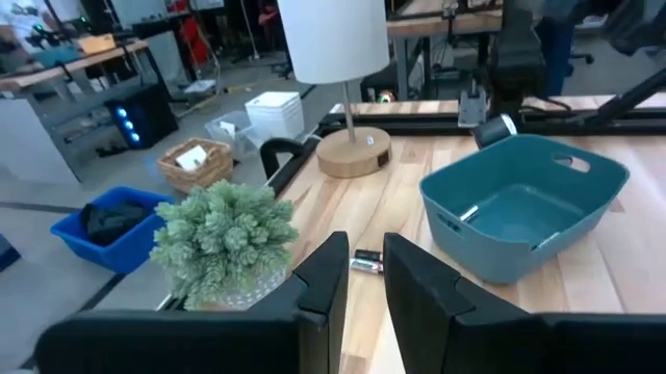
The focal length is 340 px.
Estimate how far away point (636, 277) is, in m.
0.338
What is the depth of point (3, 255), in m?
2.054
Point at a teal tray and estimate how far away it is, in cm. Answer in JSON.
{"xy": [516, 201], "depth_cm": 45.8}
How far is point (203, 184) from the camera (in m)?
2.221
